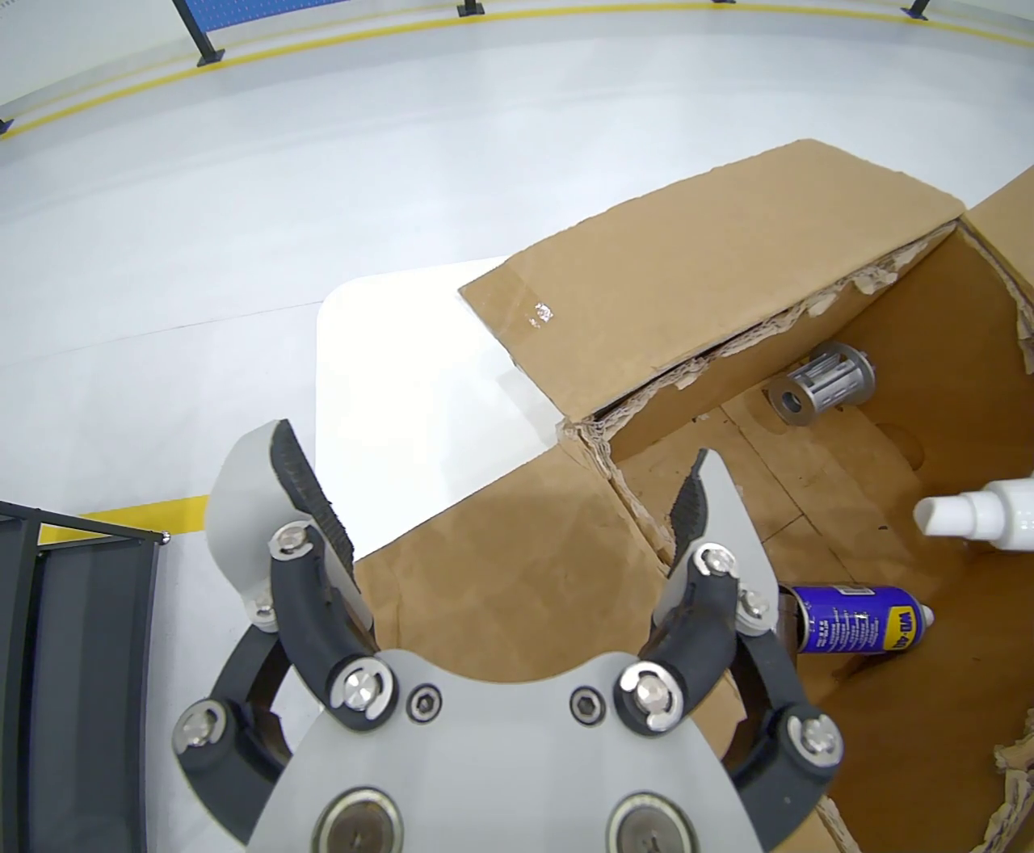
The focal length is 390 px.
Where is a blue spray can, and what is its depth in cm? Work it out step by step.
Pixel: (856, 617)
Edge pixels: (860, 654), (861, 588)
Apparent size = √((861 − 860)² + (654 − 588)²) = 66 px
Real size ≈ 4.2 cm
Depth = focal length × real size / apparent size = 390 × 4.2 / 66 = 24.8 cm
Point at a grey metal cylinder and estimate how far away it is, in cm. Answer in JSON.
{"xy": [825, 387], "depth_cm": 28.9}
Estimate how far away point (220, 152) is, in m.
1.545
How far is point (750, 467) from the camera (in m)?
0.313
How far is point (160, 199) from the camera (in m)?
1.458
